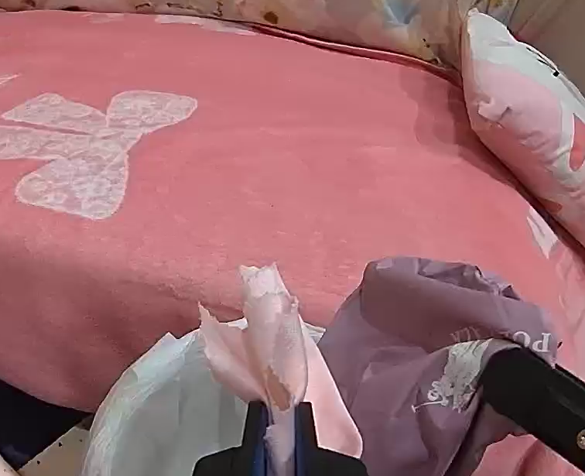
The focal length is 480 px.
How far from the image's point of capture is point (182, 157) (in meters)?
0.48

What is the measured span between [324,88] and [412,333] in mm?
603

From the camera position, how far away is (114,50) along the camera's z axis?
68.1 centimetres

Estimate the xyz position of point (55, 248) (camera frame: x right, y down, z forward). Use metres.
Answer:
(-0.193, 0.004, 0.356)

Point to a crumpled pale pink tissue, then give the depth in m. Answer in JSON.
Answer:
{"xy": [273, 338], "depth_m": 0.132}

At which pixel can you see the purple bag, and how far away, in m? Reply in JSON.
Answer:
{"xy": [420, 361], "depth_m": 0.140}

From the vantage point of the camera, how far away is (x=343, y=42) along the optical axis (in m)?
0.87

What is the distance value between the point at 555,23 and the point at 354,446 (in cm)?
89.5

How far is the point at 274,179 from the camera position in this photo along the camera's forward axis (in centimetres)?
48.0

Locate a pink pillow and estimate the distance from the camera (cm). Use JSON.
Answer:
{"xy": [552, 137], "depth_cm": 55.5}

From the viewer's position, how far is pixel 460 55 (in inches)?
33.35

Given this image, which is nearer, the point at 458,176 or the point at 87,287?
the point at 87,287

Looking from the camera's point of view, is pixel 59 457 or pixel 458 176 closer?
pixel 59 457

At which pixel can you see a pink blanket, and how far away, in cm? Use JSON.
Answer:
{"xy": [196, 160], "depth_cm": 48.0}

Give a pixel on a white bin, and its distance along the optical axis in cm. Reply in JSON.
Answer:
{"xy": [149, 439], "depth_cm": 32.2}

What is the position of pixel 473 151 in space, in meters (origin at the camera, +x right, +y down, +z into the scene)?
(0.259, -0.129, 0.644)

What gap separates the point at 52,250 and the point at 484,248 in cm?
41.4

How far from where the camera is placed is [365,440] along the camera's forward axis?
0.13 metres

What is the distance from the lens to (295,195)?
1.533 ft

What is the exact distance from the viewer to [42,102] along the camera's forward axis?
0.52m

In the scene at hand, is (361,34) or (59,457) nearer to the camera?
(59,457)

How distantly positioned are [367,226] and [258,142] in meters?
0.16
